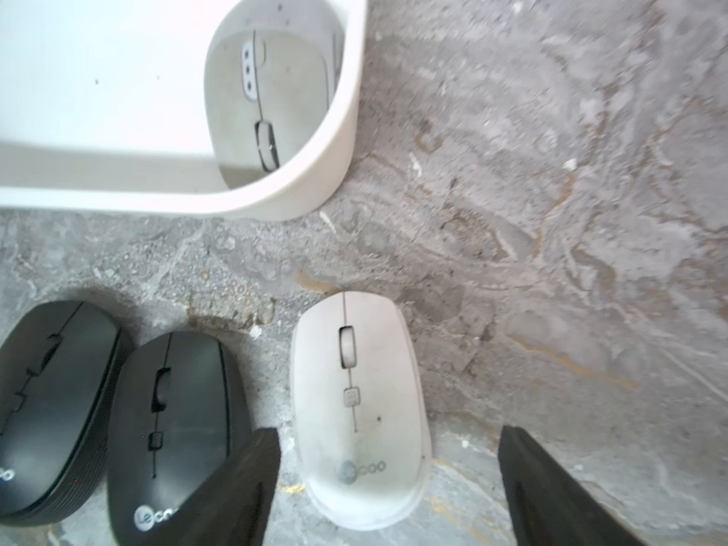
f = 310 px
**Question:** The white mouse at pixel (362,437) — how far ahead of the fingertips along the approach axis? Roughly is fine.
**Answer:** ~2 cm

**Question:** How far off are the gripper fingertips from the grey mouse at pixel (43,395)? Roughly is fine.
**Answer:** ~17 cm

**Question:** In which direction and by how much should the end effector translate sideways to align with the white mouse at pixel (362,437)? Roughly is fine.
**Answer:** Left by 2 cm

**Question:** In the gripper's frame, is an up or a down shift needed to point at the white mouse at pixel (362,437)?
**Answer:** Down

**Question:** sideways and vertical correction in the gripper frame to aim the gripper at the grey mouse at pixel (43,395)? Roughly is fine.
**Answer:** Left by 16 cm, down by 2 cm

